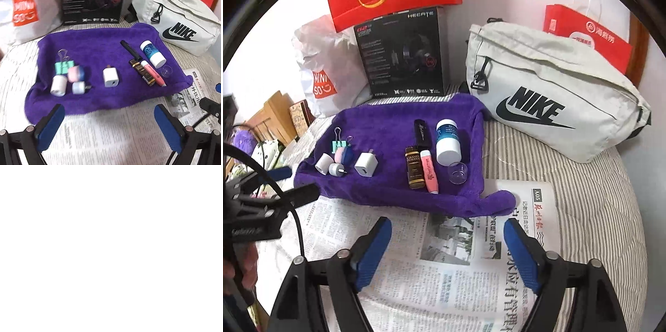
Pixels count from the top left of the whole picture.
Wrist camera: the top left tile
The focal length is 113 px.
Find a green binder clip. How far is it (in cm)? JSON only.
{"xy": [63, 67], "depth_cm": 23.4}
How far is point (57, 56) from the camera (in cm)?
26.6
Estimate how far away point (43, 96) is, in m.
0.18
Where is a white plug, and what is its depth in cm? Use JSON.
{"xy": [58, 86], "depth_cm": 19.5}
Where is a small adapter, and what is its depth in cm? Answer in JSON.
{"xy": [79, 87], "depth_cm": 20.2}
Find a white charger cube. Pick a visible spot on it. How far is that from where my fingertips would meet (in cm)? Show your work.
Where the fingertips would meet: at (109, 103), depth ≈ 13.1 cm
White charger cube: at (110, 78), depth ≈ 21.7 cm
Ahead = object depth − fingertip depth = 21.7 − 13.1 = 8.6 cm
Right of the fingertips ≈ 0.1 cm
Down from the fingertips ≈ -2.6 cm
Straight-line distance = √(ahead² + right² + down²) = √(8.6² + 0.1² + (-2.6)²) = 9.0 cm
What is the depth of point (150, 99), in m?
0.23
